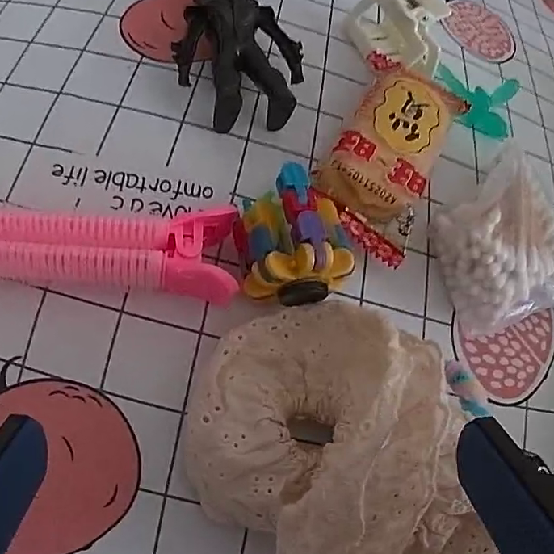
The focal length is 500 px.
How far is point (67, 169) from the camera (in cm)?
18.8
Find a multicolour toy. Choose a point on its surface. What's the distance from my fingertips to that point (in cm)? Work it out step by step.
Where the fingertips would meet: at (243, 407), depth ≈ 13.1 cm
Multicolour toy: at (291, 242), depth ≈ 17.5 cm
Ahead = object depth - fingertip depth = 17.5 - 13.1 = 4.4 cm
Right of the fingertips ≈ 1.7 cm
Down from the fingertips ≈ -4.7 cm
Total distance = √(ahead² + right² + down²) = √(4.4² + 1.7² + (-4.7)²) = 6.7 cm
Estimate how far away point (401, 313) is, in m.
0.193
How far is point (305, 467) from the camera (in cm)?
14.6
